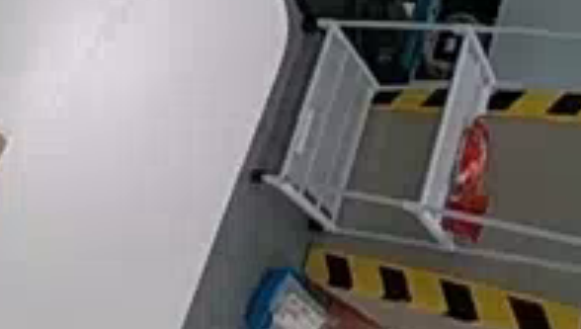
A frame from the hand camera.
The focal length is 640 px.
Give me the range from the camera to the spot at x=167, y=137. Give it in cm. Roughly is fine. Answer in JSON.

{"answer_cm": 39}

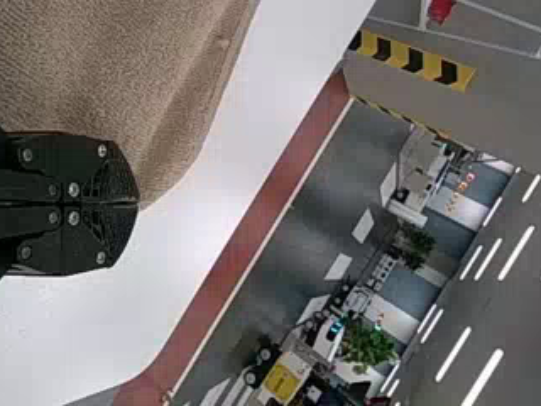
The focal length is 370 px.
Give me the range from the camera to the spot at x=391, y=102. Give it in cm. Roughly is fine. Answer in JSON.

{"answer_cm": 258}

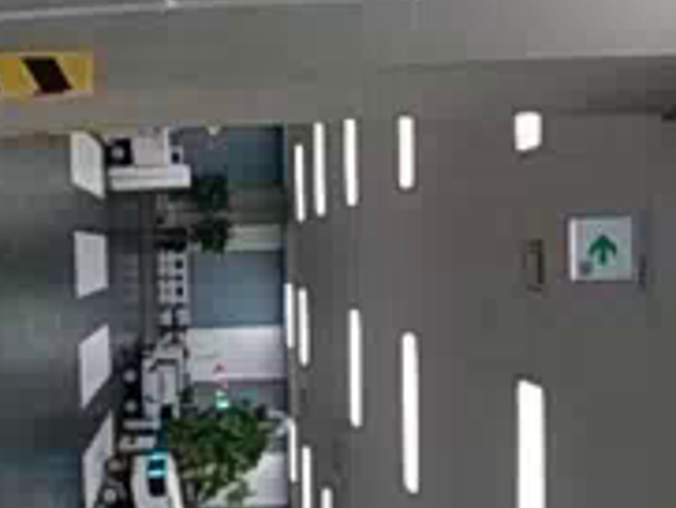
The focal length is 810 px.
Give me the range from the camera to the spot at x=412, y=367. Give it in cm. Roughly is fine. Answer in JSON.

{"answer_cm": 666}

